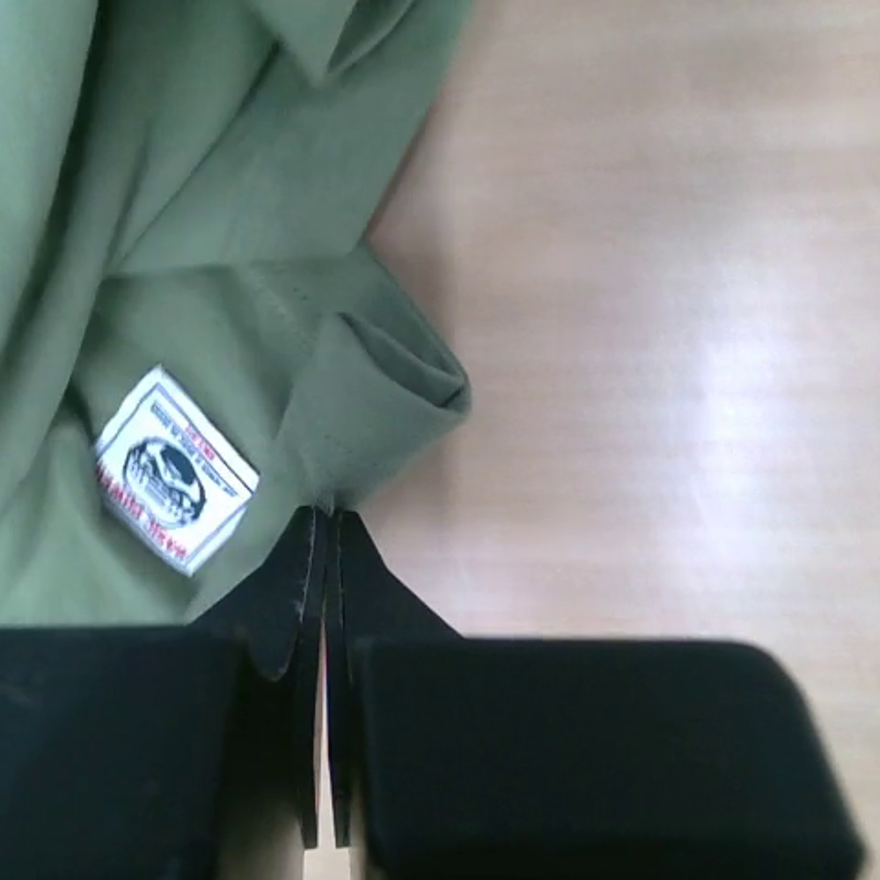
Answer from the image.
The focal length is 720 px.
Input: How far forward of the tool tip is the white sewn label, along the tool axis?
Output: 1.7 centimetres
Input: Is the green cloth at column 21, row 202 found on the right side of the jaws from the camera's view?
Output: No
Input: Gripper needs to go left or right to reach the white sewn label?
Output: Left
Input: Would the hand remain short of the green cloth following a 2 centimetres forward move along its axis?
Output: Yes
